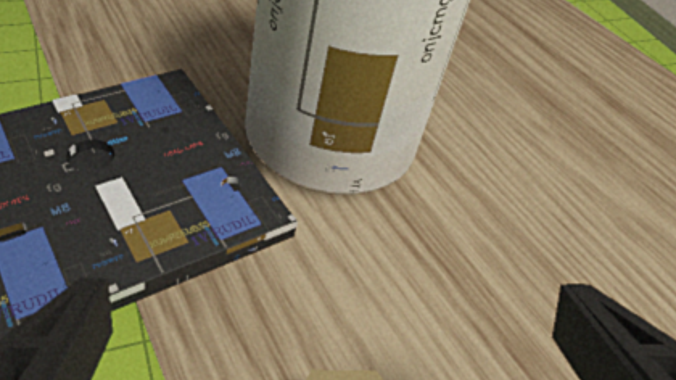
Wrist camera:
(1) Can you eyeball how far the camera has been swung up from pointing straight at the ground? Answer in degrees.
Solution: 44
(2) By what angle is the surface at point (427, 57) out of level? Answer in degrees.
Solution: 90
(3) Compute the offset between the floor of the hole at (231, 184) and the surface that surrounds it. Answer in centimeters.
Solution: 0.3
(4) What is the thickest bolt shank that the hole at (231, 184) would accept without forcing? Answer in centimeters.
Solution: 0.8
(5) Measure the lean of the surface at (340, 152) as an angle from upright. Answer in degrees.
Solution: 0
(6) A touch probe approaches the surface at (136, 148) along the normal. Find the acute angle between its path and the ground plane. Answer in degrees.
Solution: 90
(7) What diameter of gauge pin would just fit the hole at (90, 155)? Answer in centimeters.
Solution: 1.8
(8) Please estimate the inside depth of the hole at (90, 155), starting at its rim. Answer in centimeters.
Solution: 0.5
